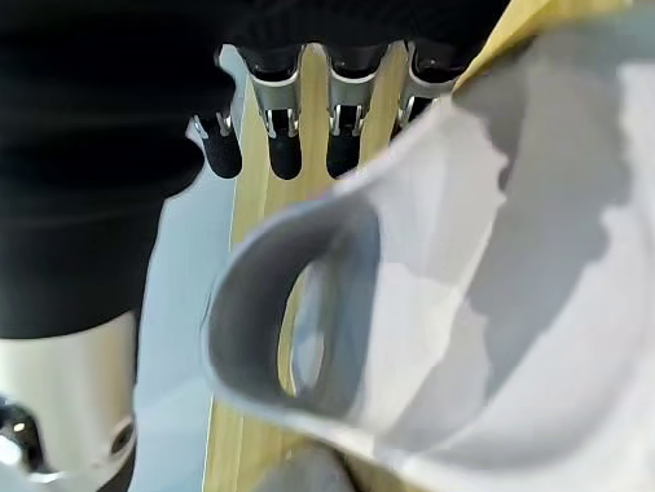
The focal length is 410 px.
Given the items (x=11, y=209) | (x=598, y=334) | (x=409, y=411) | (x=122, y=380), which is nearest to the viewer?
(x=11, y=209)

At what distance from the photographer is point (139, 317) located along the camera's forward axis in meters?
0.071

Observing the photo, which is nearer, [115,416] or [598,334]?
[115,416]

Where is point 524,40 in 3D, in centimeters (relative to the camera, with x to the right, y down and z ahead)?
(5.2, -5.4, 11.0)

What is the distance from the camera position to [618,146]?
0.313ft

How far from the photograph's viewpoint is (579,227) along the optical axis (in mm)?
100

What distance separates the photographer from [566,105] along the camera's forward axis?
10.2 centimetres

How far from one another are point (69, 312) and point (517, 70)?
0.114 m

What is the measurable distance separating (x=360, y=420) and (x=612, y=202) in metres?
0.095

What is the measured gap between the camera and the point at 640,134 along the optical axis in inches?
3.59

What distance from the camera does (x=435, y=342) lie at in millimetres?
124

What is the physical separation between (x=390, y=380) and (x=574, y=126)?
87 millimetres

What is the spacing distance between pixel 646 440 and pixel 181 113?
10.3cm

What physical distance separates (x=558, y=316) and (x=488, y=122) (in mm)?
53

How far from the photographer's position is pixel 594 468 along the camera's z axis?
88mm

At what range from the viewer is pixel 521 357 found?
10.6 cm

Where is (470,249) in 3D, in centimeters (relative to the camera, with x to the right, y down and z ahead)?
(4.1, 0.1, 12.0)

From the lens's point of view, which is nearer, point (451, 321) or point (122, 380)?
point (122, 380)

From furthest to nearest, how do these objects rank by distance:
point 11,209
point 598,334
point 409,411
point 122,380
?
point 409,411
point 598,334
point 122,380
point 11,209

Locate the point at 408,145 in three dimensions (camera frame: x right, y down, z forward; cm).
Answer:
(2.4, -3.0, 12.4)

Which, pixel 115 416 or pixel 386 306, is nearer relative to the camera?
pixel 115 416

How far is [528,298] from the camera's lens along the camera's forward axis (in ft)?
0.351

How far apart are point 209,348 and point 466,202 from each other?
3.70 inches
